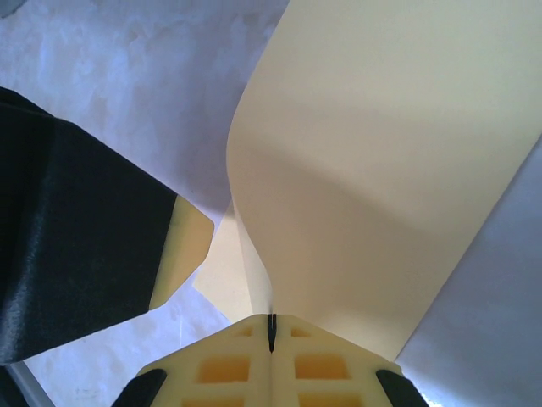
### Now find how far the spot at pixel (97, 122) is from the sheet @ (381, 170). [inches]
Around 7.7 inches

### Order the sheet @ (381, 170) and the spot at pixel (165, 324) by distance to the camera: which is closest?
The sheet @ (381, 170)

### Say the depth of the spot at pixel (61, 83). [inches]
Around 10.2 inches

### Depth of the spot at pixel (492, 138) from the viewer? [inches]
Around 4.2 inches

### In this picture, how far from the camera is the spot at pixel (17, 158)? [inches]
Around 2.9 inches

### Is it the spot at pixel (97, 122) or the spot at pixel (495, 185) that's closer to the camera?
The spot at pixel (495, 185)

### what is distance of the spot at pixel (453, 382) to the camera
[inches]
Around 4.2 inches

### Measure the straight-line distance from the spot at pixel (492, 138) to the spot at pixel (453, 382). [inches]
Around 3.2 inches

